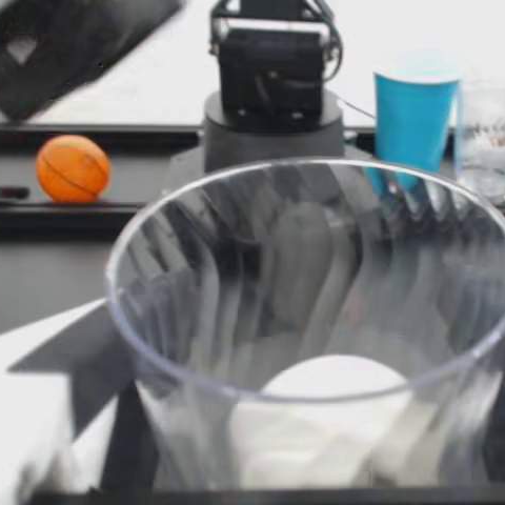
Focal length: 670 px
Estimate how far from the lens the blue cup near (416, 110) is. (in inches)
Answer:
24.4
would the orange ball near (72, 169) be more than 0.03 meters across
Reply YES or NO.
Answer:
YES
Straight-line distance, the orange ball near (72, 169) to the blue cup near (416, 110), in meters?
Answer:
0.313
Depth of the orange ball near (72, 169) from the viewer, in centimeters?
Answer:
59.0
